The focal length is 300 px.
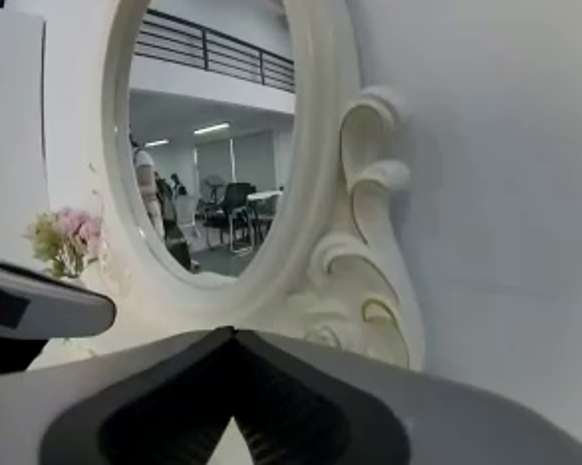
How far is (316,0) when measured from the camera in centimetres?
23.2

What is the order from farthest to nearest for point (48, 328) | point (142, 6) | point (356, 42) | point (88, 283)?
point (88, 283) > point (142, 6) > point (356, 42) > point (48, 328)

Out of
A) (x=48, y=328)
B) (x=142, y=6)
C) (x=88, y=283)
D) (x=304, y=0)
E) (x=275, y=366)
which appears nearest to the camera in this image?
(x=275, y=366)

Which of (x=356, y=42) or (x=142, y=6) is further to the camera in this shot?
(x=142, y=6)

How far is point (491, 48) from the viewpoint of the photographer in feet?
0.71

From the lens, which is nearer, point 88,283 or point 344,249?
point 344,249

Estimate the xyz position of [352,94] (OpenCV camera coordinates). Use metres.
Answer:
(0.057, -0.118, 0.245)

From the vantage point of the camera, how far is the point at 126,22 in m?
0.43

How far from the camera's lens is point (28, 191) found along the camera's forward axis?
3.075ft

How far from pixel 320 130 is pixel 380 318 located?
17.8cm

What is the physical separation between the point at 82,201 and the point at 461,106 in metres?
0.89

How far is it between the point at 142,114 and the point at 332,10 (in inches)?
17.36

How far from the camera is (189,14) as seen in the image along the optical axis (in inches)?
15.37

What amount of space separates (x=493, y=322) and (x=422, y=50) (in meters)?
0.27

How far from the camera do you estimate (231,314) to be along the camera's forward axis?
372mm

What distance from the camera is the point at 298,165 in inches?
10.88

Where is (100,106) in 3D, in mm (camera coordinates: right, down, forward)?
(-377, -248, 487)

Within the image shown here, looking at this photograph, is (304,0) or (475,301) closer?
(304,0)

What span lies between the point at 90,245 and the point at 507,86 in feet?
2.57

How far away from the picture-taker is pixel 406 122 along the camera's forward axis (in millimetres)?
242

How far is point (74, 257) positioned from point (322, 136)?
2.317 ft

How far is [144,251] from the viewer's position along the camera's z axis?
0.51 m

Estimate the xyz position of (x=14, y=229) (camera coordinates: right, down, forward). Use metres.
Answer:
(-1.117, 0.025, 0.922)
